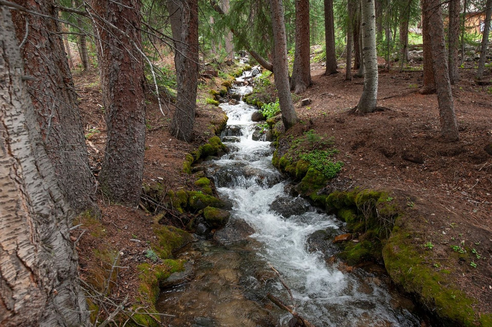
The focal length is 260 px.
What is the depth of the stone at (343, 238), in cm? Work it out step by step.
Endpoints: (332, 240), (352, 236)
True span ≈ 39.9 cm
Apparent span = √((352 − 332)² + (240 − 236)²) = 20 px
Depth = focal length × true span / apparent span = 260 × 39.9 / 20 = 518.7 cm
